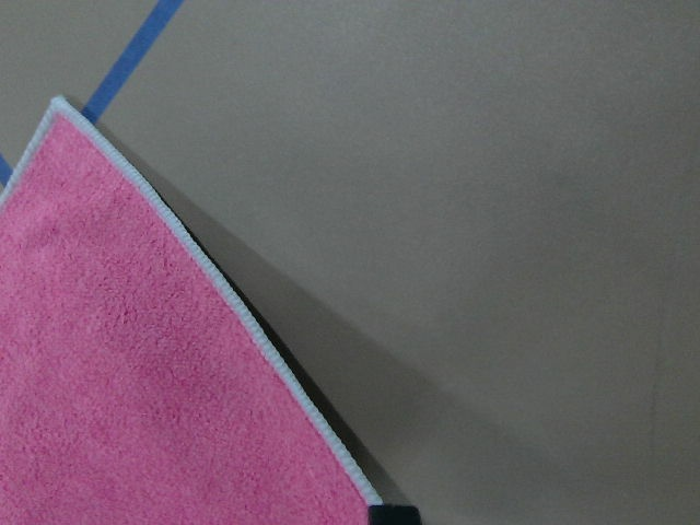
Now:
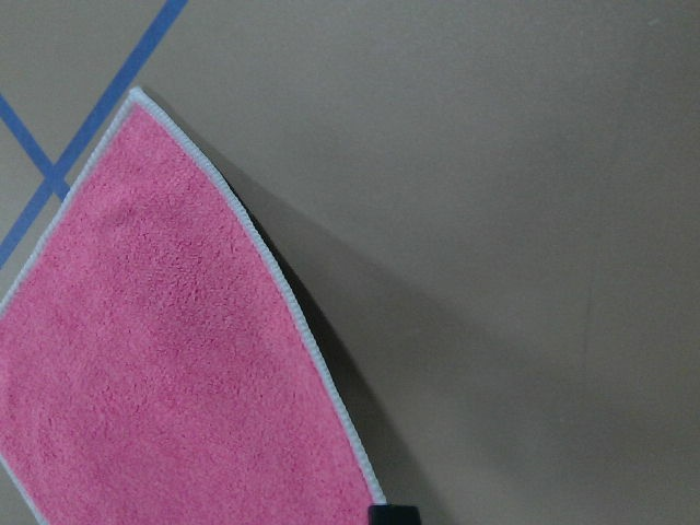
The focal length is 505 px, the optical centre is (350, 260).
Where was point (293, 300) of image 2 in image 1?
moved
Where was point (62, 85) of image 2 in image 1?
[37, 99]
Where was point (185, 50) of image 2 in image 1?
[177, 59]
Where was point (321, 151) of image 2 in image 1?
[335, 172]
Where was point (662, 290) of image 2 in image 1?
out of view
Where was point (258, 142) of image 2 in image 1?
[262, 162]
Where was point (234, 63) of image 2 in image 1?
[234, 73]
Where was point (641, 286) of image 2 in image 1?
out of view
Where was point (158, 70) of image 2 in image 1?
[146, 81]
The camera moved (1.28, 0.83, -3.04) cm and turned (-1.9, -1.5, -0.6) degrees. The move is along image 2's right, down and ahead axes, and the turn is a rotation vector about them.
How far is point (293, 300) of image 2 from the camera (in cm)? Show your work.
Match in image 1: it moved, so can't triangulate
Depth by eye ≈ 23.2 cm
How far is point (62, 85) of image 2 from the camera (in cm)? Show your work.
Match in image 1: (37, 99)
Lens distortion: small
With the camera's turn undone = (37, 99) rotated by (1.9, 1.5, 0.6) degrees = (53, 80)
Disparity in x = 53 − 62 = -9 px, too small to triangulate
Depth by eye ≈ 27.7 cm
